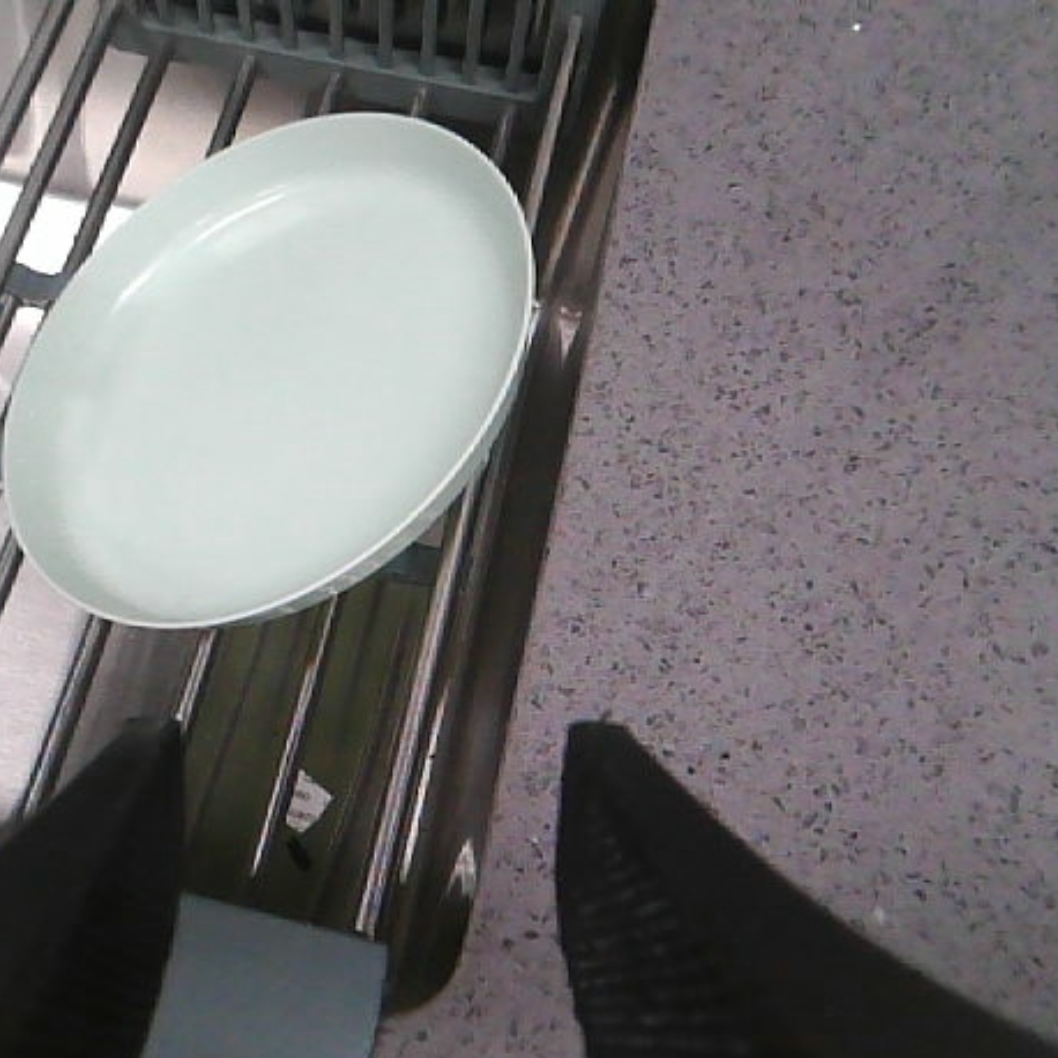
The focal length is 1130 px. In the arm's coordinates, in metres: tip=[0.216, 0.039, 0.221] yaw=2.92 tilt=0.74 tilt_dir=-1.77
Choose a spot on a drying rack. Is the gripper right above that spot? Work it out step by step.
Drying rack: pixel (246, 1017)
Where the gripper would land: (377, 889)
Error right in the image ≈ -0.026 m
Error up in the image ≈ -0.025 m
Image right, in the arm's axes = (cos(yaw), sin(yaw)) = (cos(2.92), sin(2.92)) = (-0.976, 0.220)
Image up, in the arm's axes = (-sin(yaw), cos(yaw)) = (-0.220, -0.976)
Move = error right × image right + error up × image up = -0.026 × (-0.976, 0.220) + (-0.025) × (-0.220, -0.976) = (0.031, 0.019) m
New position = tip + move = (0.216, 0.039) + (0.031, 0.019) = (0.247, 0.058) m
Distance to move = √(0.031² + 0.019²) = 0.036 m
Lined up (within 0.02 m)? 0.036 ≥ 0.02, so no
